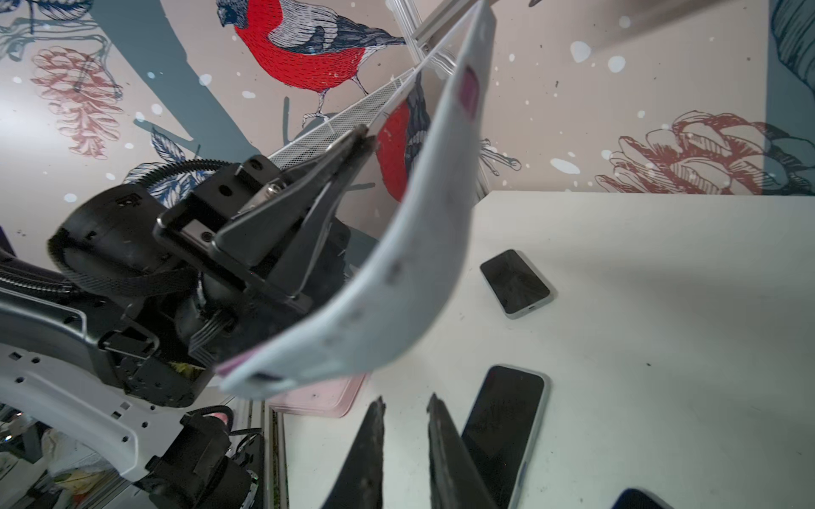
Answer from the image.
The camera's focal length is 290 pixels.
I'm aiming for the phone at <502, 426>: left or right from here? right
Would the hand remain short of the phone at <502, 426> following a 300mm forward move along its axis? no
